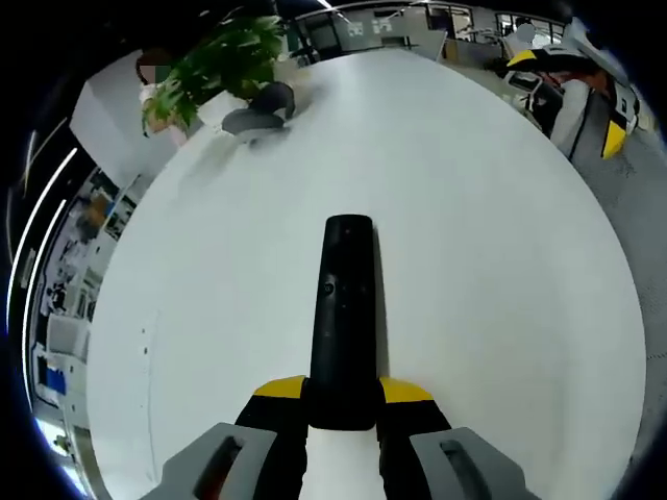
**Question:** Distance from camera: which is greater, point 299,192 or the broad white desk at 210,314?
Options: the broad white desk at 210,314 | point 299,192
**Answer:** point 299,192

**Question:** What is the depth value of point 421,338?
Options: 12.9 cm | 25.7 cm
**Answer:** 12.9 cm

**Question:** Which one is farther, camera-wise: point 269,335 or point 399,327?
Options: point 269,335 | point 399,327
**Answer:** point 269,335

